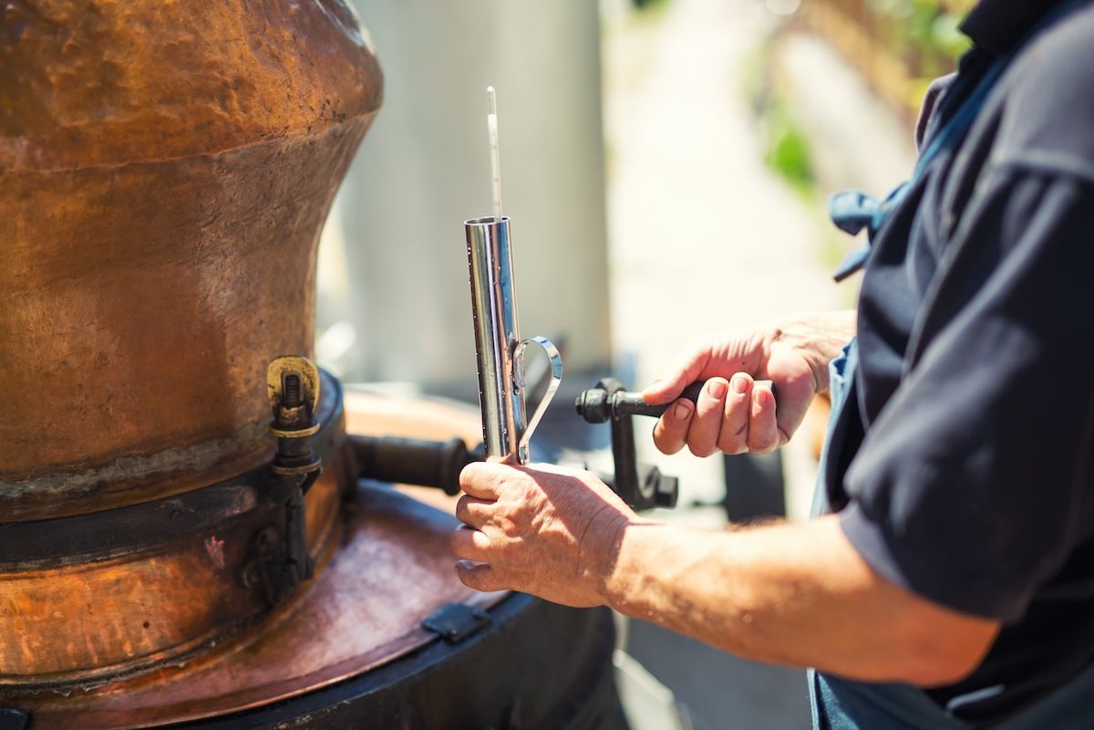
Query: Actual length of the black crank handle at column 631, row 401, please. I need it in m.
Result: 0.129
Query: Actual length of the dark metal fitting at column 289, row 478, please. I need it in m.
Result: 0.164
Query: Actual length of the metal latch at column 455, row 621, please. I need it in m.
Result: 0.048
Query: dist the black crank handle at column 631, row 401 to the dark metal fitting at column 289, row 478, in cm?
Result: 23.4
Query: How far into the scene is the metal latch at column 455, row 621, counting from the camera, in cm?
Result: 110.5
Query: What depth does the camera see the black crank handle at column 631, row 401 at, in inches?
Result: 42.0
